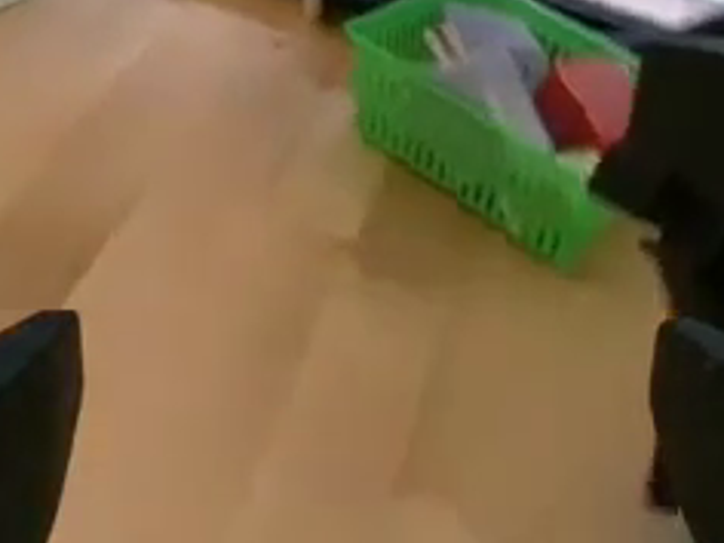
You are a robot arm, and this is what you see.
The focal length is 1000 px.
depth reading for the surface at 510,197 ... 45.2 cm
the surface at 391,81 depth from viewpoint ... 45.9 cm
deeper object, the surface at 608,191 vs the surface at 391,191 ... the surface at 391,191
